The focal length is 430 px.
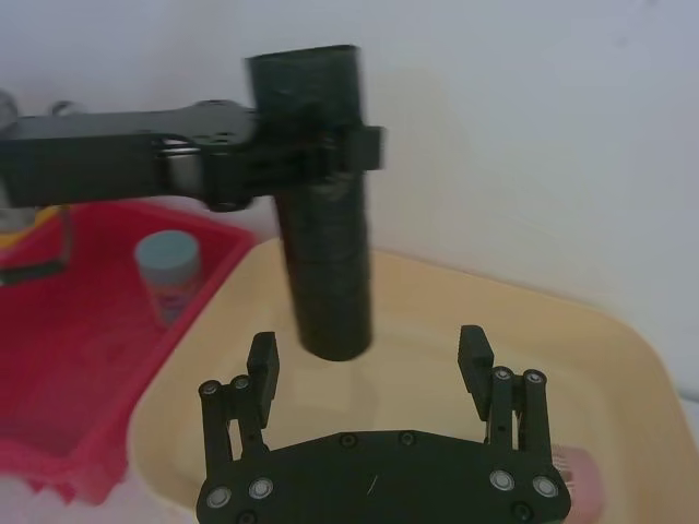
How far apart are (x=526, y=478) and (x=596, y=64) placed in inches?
10.48

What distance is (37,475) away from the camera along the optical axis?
0.751 feet

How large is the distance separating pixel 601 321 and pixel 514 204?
0.12 meters

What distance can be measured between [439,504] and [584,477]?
0.883 ft

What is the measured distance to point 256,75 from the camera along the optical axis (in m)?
0.17

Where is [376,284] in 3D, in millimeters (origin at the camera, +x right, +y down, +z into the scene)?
(24, 21, 416)

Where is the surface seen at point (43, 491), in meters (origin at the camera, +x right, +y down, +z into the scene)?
(-0.207, 0.154, 0.286)

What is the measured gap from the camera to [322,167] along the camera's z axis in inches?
6.75

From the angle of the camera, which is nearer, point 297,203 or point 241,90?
point 297,203

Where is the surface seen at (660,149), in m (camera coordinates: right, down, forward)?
(0.212, -0.078, 0.292)

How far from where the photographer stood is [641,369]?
0.35m

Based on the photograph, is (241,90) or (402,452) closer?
(402,452)

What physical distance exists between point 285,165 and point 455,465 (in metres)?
0.12

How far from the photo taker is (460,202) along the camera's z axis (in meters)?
0.35

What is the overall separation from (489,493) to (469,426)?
0.927 feet

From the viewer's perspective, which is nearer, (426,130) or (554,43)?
(554,43)

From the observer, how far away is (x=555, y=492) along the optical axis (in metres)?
0.10

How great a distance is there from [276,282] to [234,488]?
0.33 metres

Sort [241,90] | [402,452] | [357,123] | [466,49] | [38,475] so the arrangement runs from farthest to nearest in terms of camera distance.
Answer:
[241,90] → [466,49] → [38,475] → [357,123] → [402,452]

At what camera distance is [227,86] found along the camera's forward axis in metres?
0.35

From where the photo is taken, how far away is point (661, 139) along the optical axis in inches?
11.32

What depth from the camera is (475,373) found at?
15.5cm

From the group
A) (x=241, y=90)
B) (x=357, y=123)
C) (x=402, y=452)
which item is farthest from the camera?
(x=241, y=90)
